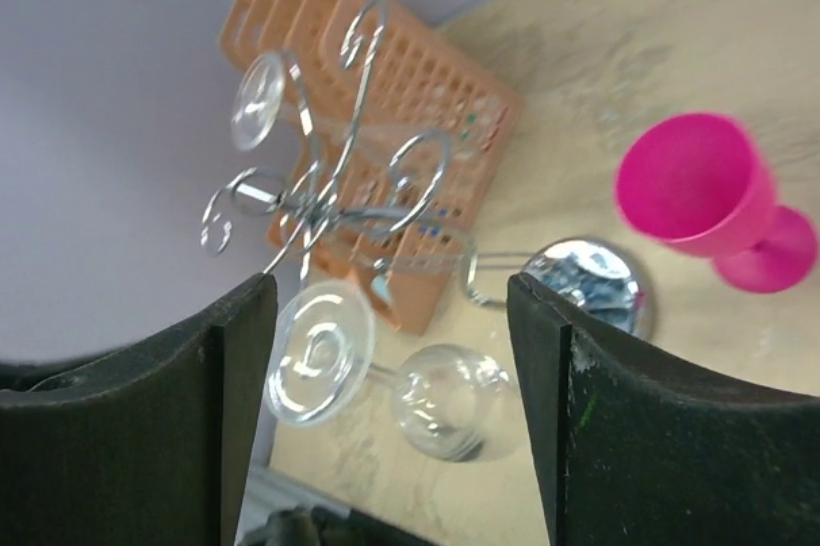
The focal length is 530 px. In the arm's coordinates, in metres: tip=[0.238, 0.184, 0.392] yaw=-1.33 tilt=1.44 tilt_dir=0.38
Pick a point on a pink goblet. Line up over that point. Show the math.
Pink goblet: pixel (694, 181)
Spot straight below the gripper: (782, 418)
Offset right in the image: about 0.021 m (as if seen from straight overhead; perspective puts the point's pixel left of the landing spot)
Offset up in the image: about 0.139 m
Image right, in the arm's axes = (cos(yaw), sin(yaw)) = (cos(-1.33), sin(-1.33)) = (0.238, -0.971)
Image up, in the arm's axes = (-sin(yaw), cos(yaw)) = (0.971, 0.238)
Move = offset right * image right + offset up * image up = 0.021 * (0.238, -0.971) + 0.139 * (0.971, 0.238) = (0.140, 0.013) m
Goal = tip + move = (0.238, 0.184) + (0.140, 0.013) = (0.378, 0.197) m
Distance to move = sqrt(0.140^2 + 0.013^2) = 0.141 m
Lined up before the move (within 0.02 m)? 0.141 >= 0.02, so no
